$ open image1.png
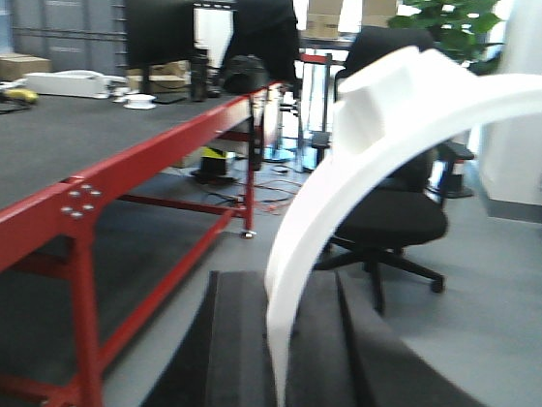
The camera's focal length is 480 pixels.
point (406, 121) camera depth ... 0.09m
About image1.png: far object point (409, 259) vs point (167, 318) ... point (409, 259)
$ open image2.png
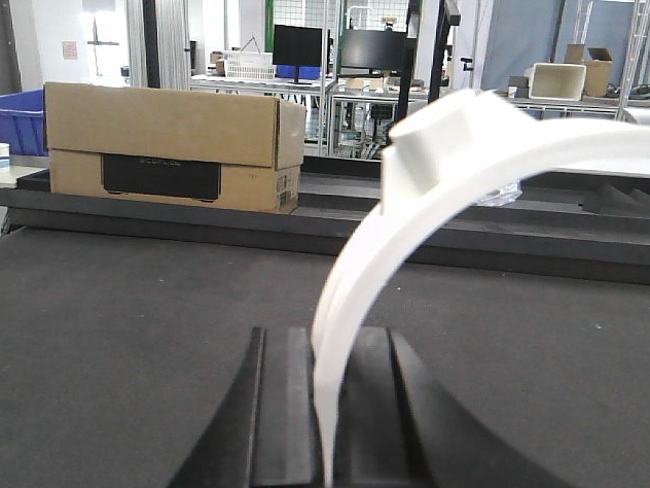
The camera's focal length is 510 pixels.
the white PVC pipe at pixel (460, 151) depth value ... 0.09m
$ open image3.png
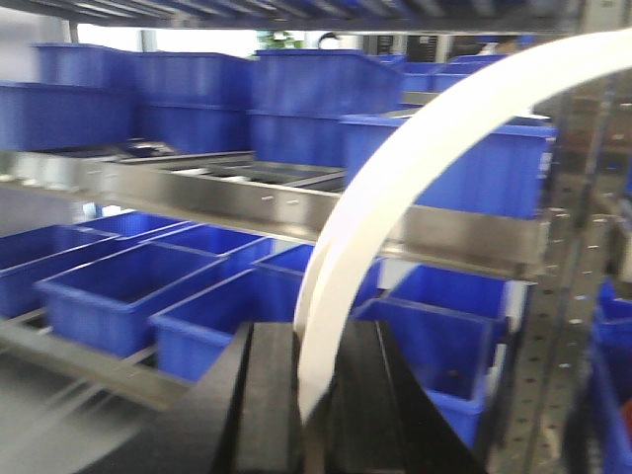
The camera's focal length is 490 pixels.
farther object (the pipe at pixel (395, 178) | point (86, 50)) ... point (86, 50)
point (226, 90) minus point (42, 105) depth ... 0.45m
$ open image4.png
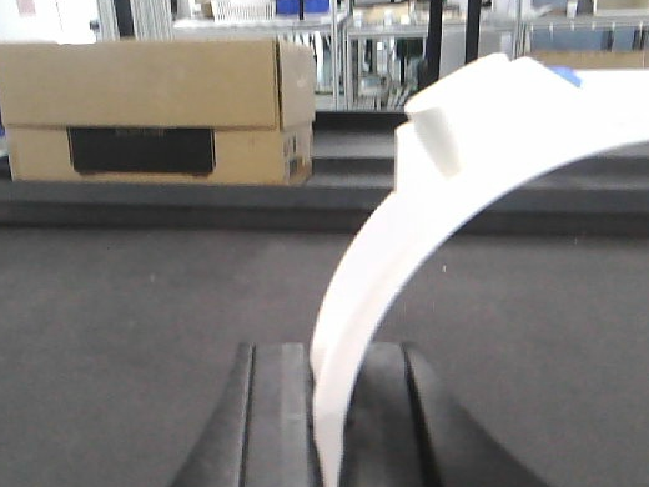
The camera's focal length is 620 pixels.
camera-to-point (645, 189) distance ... 0.85m
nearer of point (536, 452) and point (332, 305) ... point (332, 305)
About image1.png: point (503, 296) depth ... 2.19m
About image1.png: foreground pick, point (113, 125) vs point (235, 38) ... point (113, 125)
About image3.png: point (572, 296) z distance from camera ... 0.83m
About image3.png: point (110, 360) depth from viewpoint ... 1.35m
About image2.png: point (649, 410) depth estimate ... 0.60m
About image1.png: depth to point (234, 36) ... 2.59m
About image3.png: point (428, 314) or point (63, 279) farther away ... point (63, 279)
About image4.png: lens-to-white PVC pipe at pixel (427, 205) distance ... 0.09m
